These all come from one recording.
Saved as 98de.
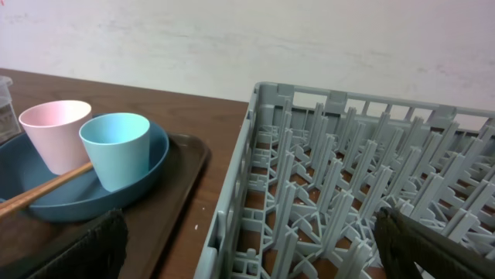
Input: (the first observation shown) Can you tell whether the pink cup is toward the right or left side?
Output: left
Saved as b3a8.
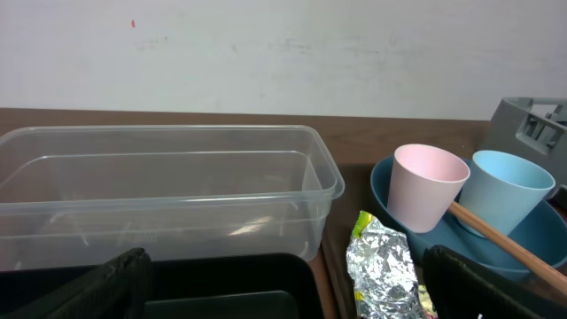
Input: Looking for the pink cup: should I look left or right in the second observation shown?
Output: right
